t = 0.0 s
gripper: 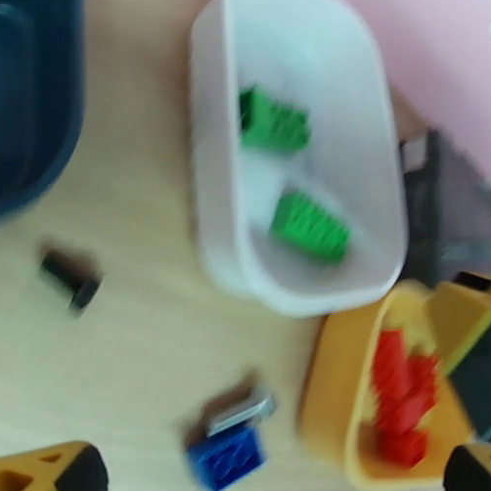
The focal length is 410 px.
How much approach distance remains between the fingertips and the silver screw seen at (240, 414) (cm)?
13.1 cm.
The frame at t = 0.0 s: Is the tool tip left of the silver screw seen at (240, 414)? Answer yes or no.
No.
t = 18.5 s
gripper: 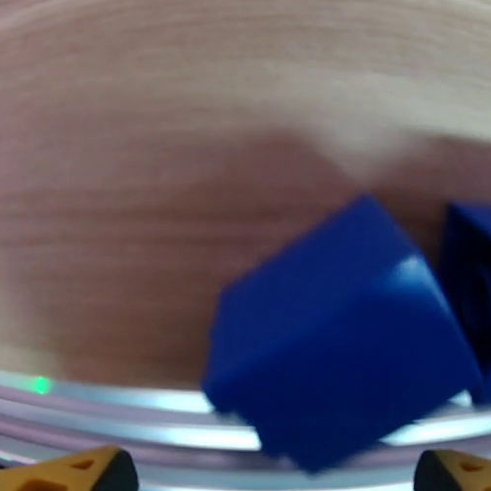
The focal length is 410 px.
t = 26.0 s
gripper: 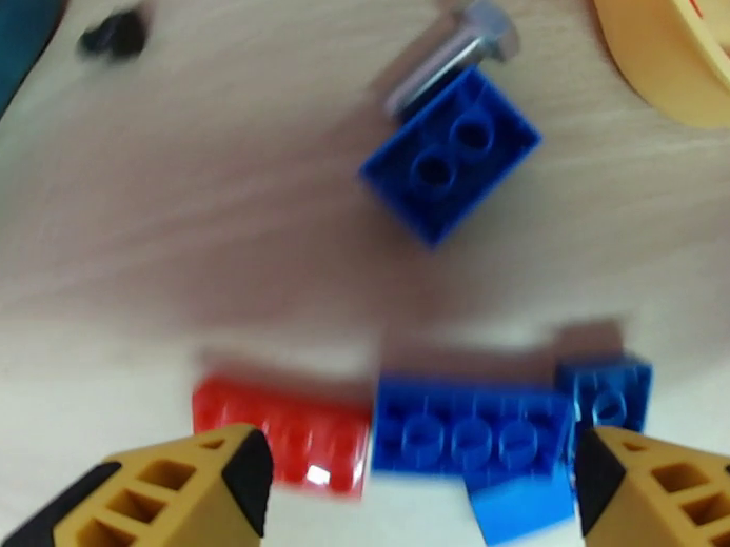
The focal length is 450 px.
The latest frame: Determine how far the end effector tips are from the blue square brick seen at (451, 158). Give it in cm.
8.1 cm.
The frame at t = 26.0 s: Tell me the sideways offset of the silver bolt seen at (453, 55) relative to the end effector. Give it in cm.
Right by 0.9 cm.
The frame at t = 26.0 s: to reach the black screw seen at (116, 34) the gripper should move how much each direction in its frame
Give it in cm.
Left by 11.9 cm, up by 9.7 cm and forward by 8.9 cm.
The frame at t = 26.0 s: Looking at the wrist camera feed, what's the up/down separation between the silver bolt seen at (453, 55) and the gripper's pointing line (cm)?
Up by 7.5 cm.
